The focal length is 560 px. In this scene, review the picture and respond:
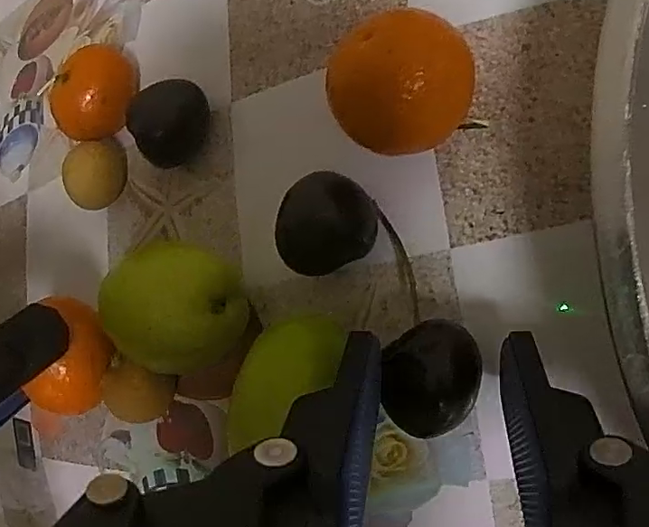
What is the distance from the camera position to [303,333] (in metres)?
0.13

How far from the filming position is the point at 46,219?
23.1 centimetres

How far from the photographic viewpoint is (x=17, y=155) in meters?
0.25

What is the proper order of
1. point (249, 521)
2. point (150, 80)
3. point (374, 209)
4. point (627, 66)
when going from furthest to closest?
point (150, 80), point (374, 209), point (627, 66), point (249, 521)

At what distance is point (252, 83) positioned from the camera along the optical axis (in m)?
0.18

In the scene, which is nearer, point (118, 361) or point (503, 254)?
point (503, 254)

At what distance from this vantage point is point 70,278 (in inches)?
8.59

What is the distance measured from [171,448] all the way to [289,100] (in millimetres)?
124

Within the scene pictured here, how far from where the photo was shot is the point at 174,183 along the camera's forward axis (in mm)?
190

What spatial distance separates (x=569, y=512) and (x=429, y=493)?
0.08m

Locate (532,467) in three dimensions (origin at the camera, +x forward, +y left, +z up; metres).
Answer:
(0.080, -0.032, -0.033)

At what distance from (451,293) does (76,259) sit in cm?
15.8

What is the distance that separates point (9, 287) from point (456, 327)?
0.23 m

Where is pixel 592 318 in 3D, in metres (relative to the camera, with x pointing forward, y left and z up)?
(0.121, -0.063, -0.014)

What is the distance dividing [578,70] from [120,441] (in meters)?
0.20

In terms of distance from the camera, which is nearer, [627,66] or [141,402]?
[627,66]

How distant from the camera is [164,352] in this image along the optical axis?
146 mm

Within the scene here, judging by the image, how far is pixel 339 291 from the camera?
155 mm

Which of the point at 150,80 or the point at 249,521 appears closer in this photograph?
the point at 249,521

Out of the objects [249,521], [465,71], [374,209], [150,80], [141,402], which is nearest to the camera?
[249,521]

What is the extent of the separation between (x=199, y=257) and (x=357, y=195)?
1.79 inches

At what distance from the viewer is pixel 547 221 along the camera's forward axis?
128 mm

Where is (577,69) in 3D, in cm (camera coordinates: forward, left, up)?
(12.5, -6.4, 5.0)
